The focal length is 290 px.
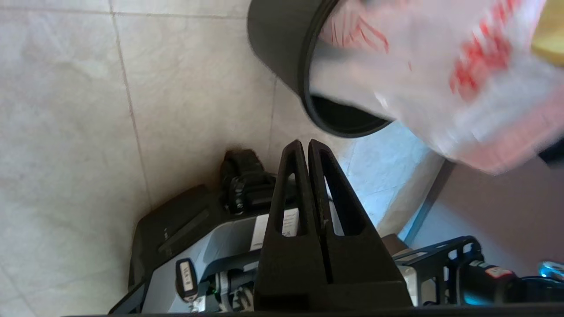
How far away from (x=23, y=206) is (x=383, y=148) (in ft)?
3.003

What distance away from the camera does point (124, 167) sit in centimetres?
58.7

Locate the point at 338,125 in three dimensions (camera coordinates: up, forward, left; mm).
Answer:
(55, 446, -91)

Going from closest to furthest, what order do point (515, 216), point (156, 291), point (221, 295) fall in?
point (156, 291) < point (221, 295) < point (515, 216)

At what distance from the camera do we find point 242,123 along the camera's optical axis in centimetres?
65.1

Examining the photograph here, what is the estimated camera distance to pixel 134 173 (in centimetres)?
60.4

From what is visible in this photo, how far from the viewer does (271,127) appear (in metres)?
0.692

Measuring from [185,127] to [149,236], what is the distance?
22.6 centimetres

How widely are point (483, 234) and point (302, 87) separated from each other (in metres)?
1.064

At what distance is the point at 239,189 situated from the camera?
48.3 cm

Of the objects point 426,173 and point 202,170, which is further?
point 426,173

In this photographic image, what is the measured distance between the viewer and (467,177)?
3.568 ft

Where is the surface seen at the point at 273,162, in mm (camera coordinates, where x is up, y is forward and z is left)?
(-2, 753, 16)

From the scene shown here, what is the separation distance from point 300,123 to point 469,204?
0.813 m

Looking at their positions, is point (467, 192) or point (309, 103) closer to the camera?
point (309, 103)

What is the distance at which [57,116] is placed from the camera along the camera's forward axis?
0.489 m

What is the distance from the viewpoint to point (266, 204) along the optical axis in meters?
0.514

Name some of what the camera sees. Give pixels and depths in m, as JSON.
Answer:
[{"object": "bin", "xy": [282, 53], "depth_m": 0.409}]
